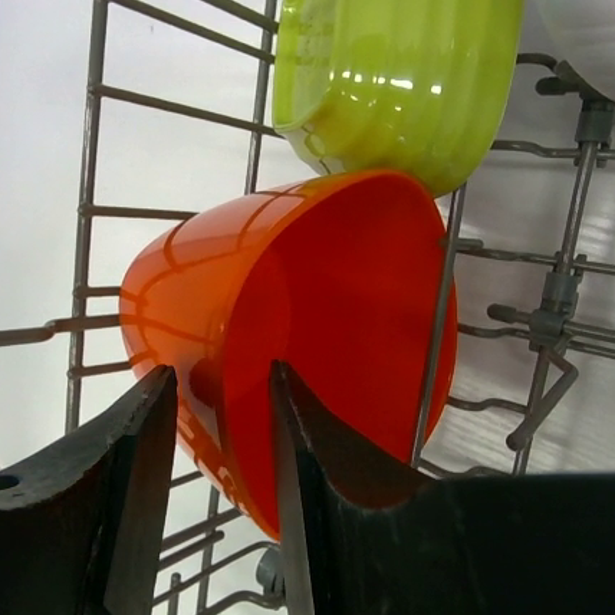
- In relation to the lime green bowl seen at (398, 40), is the dish rack seen at (551, 328) right or left in the image?
- right
- If the robot picked up the lime green bowl seen at (398, 40) and carried it over to the dish rack seen at (551, 328), would it move up or down in the image?
- down
- Does a forward translation of 7 centimetres carry the gripper's fingertips past the point level with the dish rack seen at (551, 328)? True or false?
- true
